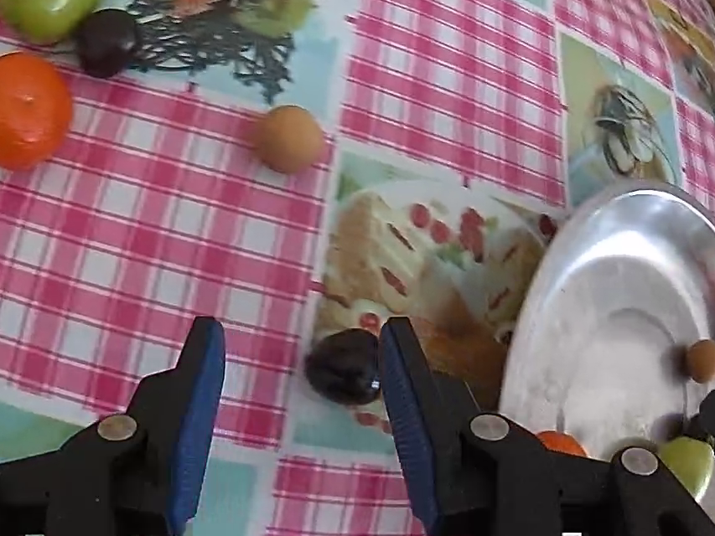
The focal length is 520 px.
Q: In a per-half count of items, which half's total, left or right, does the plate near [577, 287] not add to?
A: left
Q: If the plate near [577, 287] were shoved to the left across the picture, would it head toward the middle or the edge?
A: the middle
